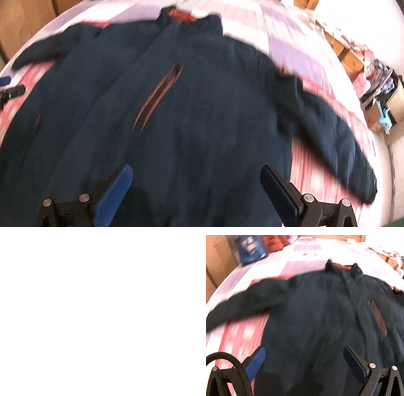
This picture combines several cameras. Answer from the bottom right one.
farther from camera: the red checked blanket at 241,334 or the surface at 260,259? the surface at 260,259
Give the depth of the surface at 267,287 relative to the camera. Measure in mm. Roughly is fine. 249 millimeters
Am I right that the surface at 260,341 is closer to the camera than the surface at 263,290, or not? (Y/N) Y
Looking at this photo, what's the depth of the surface at 264,294 in mm? Roughly is fine. 243 millimeters
